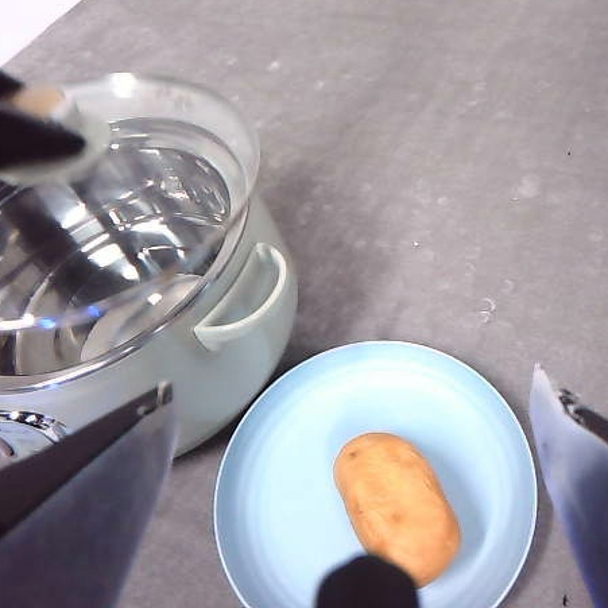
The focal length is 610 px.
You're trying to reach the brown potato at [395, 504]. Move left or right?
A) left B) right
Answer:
B
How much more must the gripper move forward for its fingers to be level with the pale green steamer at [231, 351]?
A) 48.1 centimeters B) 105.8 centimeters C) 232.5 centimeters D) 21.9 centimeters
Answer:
D
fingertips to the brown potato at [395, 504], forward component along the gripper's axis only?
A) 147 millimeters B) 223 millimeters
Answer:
A
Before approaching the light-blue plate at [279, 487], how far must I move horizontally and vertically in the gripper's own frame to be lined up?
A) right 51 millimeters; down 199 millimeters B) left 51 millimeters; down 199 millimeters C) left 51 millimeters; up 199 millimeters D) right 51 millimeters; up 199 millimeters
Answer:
B
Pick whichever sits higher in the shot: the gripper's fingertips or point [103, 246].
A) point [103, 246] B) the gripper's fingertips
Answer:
A
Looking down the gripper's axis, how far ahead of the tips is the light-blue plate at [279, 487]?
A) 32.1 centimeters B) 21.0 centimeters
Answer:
B
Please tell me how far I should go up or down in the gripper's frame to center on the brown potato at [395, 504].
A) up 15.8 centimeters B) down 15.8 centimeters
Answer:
B
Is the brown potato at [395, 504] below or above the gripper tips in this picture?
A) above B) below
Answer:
B
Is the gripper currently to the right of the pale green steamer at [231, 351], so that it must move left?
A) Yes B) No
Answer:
A
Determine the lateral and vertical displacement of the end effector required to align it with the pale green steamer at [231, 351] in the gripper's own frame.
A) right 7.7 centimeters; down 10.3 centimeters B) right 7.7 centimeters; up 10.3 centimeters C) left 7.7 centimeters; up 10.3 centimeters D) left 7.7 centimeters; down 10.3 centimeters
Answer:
D
